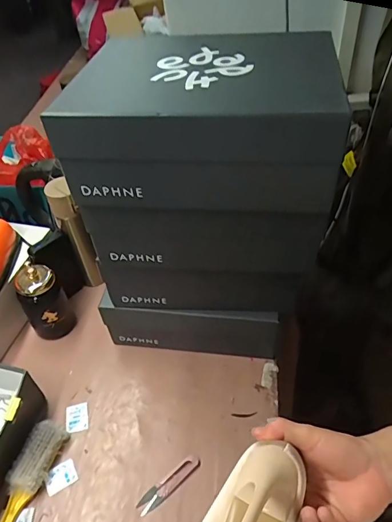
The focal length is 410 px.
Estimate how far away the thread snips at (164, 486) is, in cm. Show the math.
Edge pixels: (140, 514), (200, 460)
True size ≈ 11.6 cm
Apparent size = √((200 − 140)² + (514 − 460)²) = 81 px
Distance from the camera = focal length × true size ÷ apparent size = 410 × 11.6 ÷ 81 = 58.7 cm
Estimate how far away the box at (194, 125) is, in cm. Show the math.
Edge pixels: (41, 115), (349, 113)
True size ≈ 36.4 cm
Apparent size = √((349 − 41)² + (115 − 113)²) = 308 px
Distance from the camera = focal length × true size ÷ apparent size = 410 × 36.4 ÷ 308 = 48.5 cm
